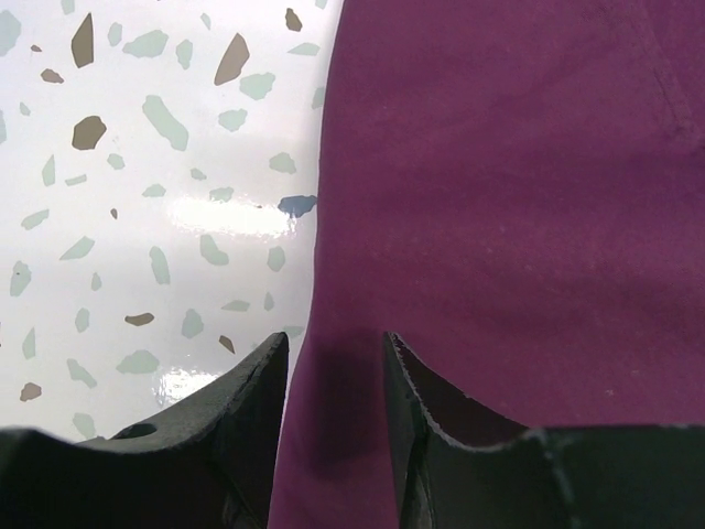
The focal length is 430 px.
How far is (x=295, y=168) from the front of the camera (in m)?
0.212

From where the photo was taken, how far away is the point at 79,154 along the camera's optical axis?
0.211 meters

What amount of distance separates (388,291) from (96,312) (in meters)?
0.145

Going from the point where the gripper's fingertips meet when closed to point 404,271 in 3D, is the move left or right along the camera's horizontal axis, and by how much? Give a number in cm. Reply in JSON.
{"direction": "right", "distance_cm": 2.9}

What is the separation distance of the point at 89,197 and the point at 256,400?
0.569ft

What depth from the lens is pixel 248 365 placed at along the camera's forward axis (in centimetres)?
11.1

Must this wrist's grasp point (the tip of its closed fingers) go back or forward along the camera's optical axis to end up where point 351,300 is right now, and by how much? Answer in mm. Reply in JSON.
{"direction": "forward", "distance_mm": 51}

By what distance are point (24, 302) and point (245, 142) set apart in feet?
0.443

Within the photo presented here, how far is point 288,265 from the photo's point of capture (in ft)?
0.697

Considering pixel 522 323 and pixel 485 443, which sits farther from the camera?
pixel 522 323

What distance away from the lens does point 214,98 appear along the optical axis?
212 mm

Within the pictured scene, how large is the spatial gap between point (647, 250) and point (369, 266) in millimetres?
130

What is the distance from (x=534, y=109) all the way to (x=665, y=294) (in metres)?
0.106

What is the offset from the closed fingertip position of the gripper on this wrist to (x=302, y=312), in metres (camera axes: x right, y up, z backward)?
(-0.020, 0.003, -0.064)

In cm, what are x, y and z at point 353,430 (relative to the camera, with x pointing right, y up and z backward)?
(-0.3, -7.4, -19.5)

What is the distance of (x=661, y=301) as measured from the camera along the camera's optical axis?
7.79 inches

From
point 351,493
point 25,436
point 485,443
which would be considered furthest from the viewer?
point 351,493

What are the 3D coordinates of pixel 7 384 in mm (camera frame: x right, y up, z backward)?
(-175, -57, -210)

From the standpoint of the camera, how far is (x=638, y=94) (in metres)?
0.206

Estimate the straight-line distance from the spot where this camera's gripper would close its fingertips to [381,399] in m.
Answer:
0.062

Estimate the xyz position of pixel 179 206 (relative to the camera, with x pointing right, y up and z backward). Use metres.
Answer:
(-0.089, 0.030, -0.212)

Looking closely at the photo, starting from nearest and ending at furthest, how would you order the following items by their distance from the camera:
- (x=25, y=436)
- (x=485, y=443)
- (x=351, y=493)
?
(x=25, y=436), (x=485, y=443), (x=351, y=493)

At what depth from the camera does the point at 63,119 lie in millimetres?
211

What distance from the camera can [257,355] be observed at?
11.8 centimetres

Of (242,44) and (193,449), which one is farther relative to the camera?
(242,44)

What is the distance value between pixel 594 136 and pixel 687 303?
9.0 centimetres

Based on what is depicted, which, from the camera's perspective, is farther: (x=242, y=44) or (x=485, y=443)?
(x=242, y=44)
